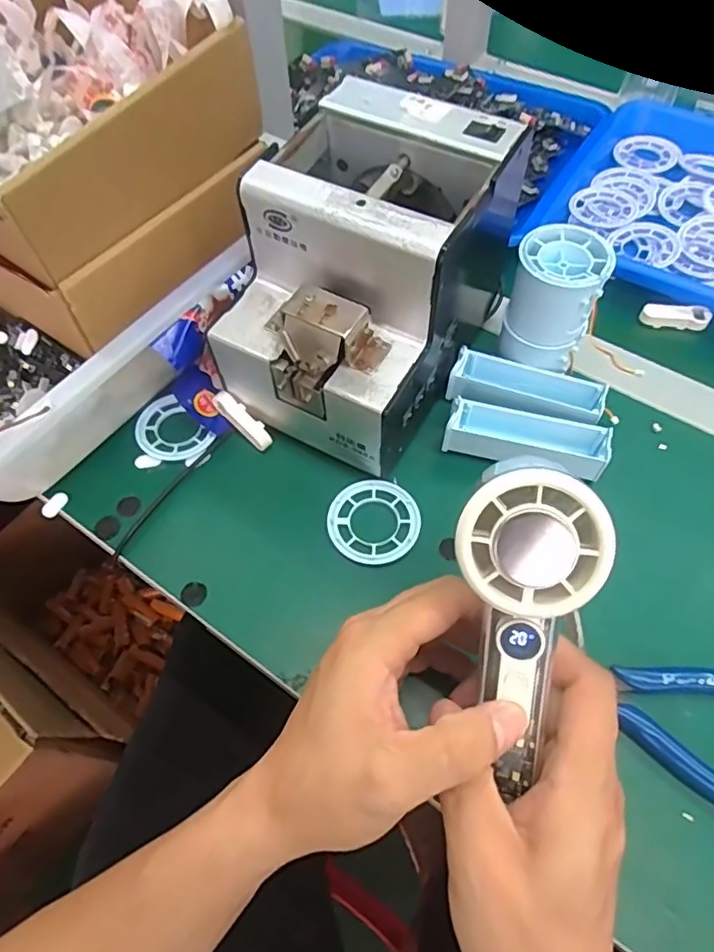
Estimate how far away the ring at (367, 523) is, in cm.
37.2
